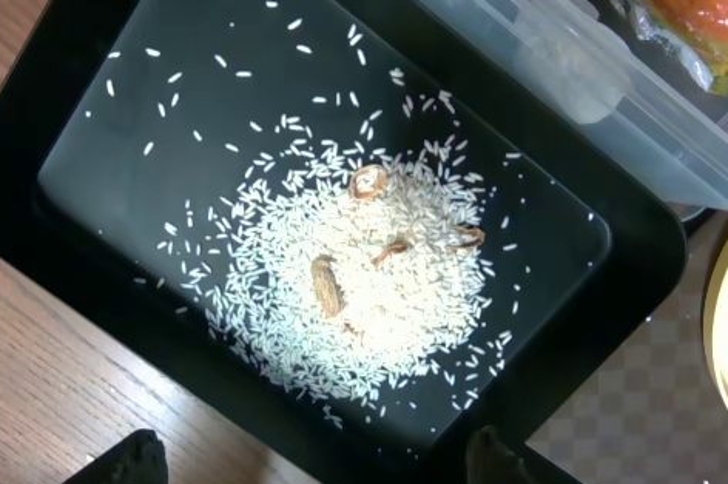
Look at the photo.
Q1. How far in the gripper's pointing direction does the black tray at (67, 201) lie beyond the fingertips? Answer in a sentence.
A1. The forward distance from the fingertips along the gripper's pointing direction to the black tray at (67, 201) is 17.1 centimeters.

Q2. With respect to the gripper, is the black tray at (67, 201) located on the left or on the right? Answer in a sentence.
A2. Measured against the claw, the black tray at (67, 201) lies left.

